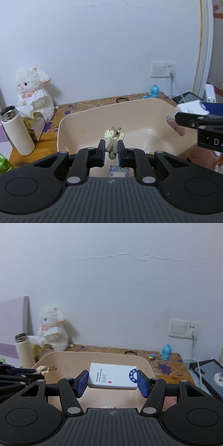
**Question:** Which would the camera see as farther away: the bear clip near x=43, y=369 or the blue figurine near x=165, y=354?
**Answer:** the blue figurine

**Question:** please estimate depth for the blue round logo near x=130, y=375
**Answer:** 13.6 centimeters

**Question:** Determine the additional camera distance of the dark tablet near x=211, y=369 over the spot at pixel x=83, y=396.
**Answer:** 15.1 centimeters

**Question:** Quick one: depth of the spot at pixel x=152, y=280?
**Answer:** 52.2 centimeters

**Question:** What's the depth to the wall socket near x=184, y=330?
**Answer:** 57.3 centimeters

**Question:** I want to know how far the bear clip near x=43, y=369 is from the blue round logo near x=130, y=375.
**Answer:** 14.5 centimeters

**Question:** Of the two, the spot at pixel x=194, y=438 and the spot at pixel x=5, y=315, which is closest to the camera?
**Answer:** the spot at pixel x=194, y=438

